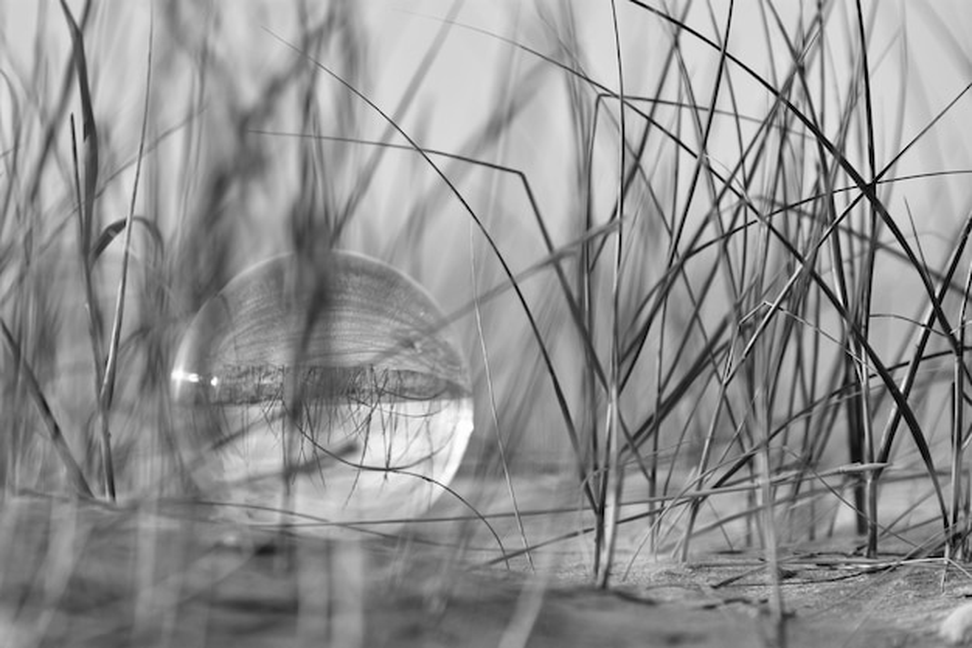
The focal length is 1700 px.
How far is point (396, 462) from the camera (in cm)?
45.4
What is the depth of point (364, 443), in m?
0.44
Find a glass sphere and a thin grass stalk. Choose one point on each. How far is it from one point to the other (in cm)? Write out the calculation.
Glass sphere: at (322, 392), depth ≈ 43.2 cm
Thin grass stalk: at (121, 285), depth ≈ 44.1 cm
Gap across the image ≈ 6.0 cm
Depth gap = 44.1 - 43.2 = 0.9 cm
Distance = √(gap across the image² + depth gap²) = √(6.0² + 0.9²) = 6.1 cm
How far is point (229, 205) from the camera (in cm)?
44.0
